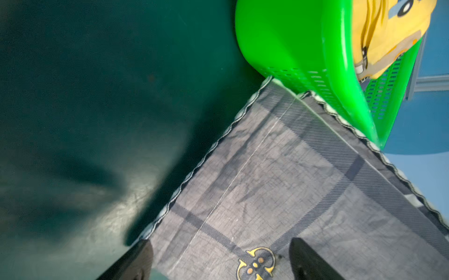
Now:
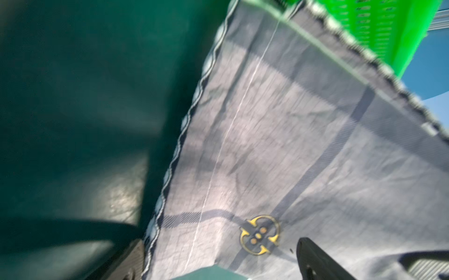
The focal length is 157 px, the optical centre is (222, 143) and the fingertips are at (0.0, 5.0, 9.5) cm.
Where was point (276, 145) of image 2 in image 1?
[284, 186]
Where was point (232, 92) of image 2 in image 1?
[254, 136]
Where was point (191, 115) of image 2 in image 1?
[219, 142]
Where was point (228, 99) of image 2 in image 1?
[250, 140]
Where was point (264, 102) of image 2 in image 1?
[278, 149]
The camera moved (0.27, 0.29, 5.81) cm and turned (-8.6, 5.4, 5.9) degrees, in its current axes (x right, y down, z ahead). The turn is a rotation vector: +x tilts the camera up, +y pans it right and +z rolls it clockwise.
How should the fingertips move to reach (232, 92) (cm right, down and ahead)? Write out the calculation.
In image 1: (254, 136)
Lens distortion: small, but non-square pixels can throw off triangulation
Depth by eye: about 9.3 cm
Right of the camera: about 0.6 cm
Down from the camera: about -2.8 cm
Offset = (right, down, depth) - fingertips = (0.6, -2.8, 9.3) - (0.0, 5.0, 9.5) = (0.6, -7.8, -0.2) cm
Would the fingertips close on that exact spot? no
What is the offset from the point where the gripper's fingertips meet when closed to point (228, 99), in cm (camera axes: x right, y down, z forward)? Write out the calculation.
In image 1: (250, 140)
Lens distortion: small, but non-square pixels can throw off triangulation
Depth by eye: about 9.3 cm
Right of the camera = (x - centre x) * depth / focal length = (228 - 222) * 9.3 / 157 = 0.4 cm
Down from the camera = (y - centre y) * depth / focal length = (99 - 143) * 9.3 / 157 = -2.6 cm
Offset = (right, down, depth) - fingertips = (0.4, -2.6, 9.3) - (0.0, 5.0, 9.5) = (0.4, -7.6, -0.2) cm
Would the fingertips close on that exact spot? no
